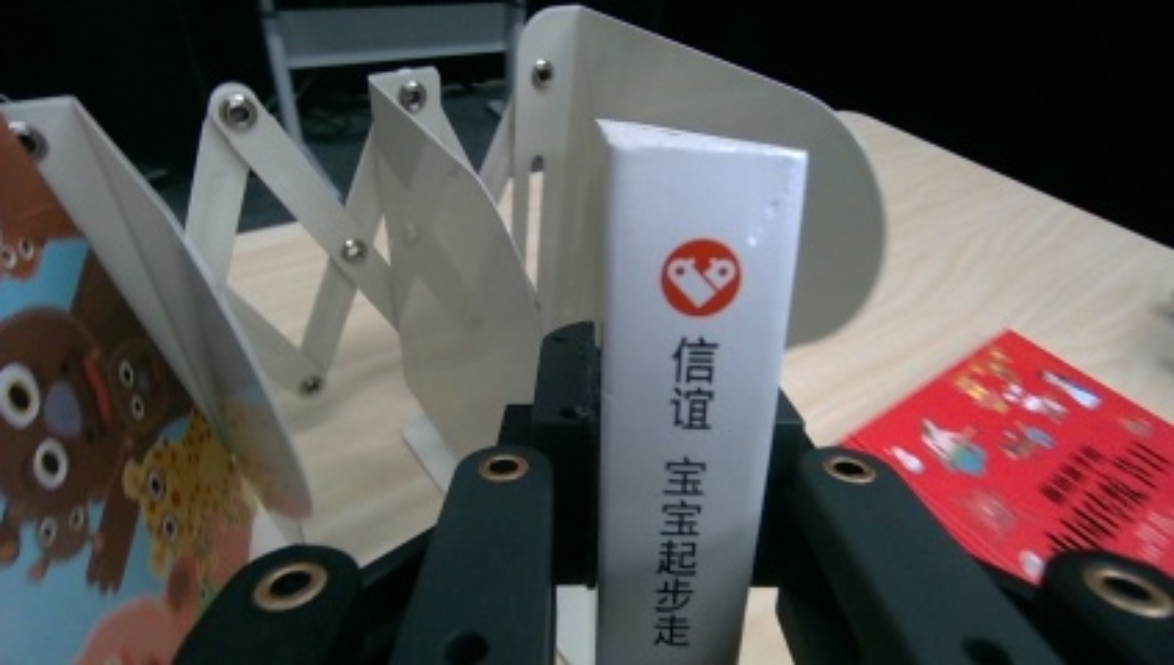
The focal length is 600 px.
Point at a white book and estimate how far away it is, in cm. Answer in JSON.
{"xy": [701, 189], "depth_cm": 5.4}
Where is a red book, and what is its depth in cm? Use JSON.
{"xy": [1034, 458], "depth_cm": 28.7}
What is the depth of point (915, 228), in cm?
47.8
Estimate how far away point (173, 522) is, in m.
0.169
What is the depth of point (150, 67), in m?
1.310
